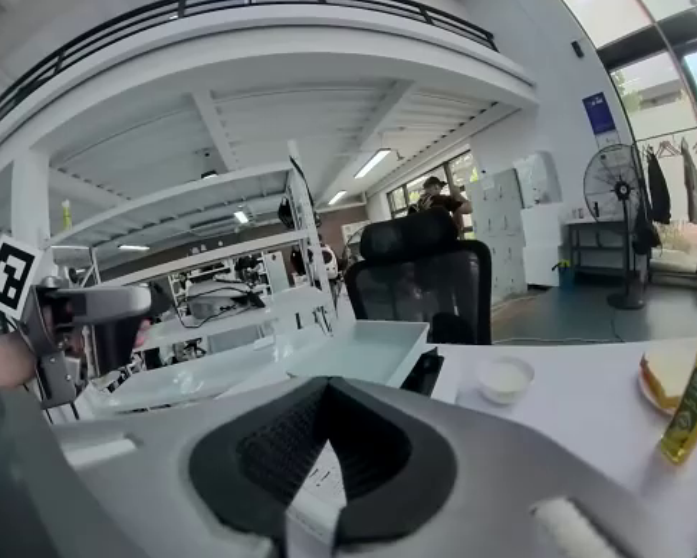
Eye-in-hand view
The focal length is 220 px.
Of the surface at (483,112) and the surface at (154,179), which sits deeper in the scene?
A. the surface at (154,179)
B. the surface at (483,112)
B
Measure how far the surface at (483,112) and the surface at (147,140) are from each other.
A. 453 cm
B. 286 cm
A
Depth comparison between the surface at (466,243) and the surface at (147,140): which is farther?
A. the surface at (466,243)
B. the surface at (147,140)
B
